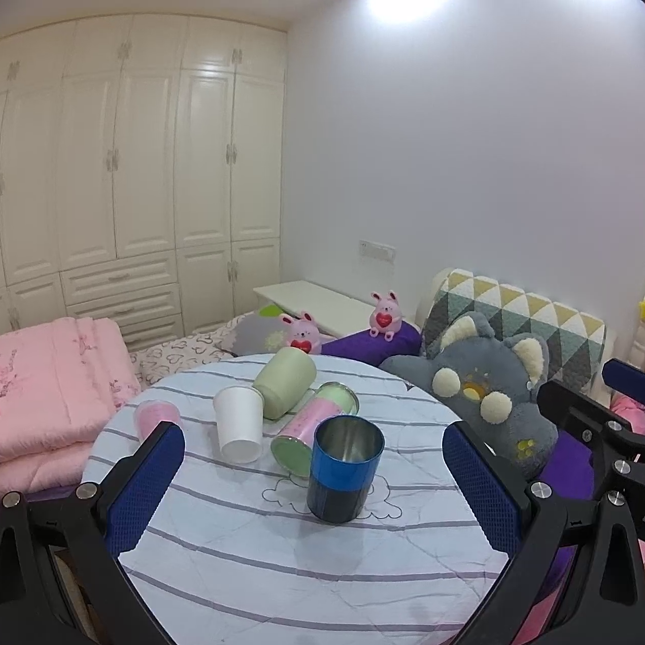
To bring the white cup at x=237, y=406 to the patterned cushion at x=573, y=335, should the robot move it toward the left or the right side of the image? right
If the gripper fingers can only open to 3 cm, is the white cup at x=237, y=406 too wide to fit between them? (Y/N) Y
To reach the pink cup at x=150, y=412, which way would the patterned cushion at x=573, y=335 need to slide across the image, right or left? left
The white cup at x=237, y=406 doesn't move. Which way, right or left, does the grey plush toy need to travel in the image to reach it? left
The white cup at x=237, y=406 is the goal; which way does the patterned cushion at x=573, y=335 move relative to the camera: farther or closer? closer
